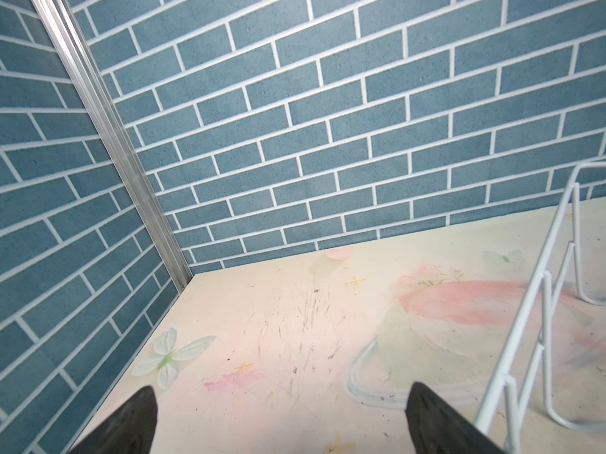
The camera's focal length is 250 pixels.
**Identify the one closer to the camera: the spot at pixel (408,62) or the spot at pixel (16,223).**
The spot at pixel (16,223).

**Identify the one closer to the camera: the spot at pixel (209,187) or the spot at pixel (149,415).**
The spot at pixel (149,415).

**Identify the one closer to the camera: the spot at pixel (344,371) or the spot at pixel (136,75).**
The spot at pixel (344,371).

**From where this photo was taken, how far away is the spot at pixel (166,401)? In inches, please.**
10.6 inches.

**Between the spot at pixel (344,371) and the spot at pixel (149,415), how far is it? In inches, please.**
8.9 inches.

